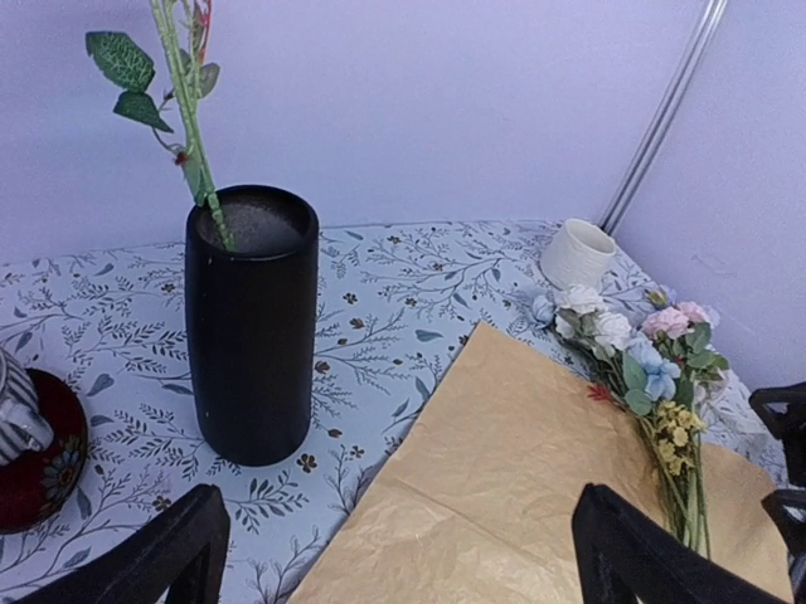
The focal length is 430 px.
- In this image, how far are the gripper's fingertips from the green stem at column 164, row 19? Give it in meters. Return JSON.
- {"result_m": 0.225}
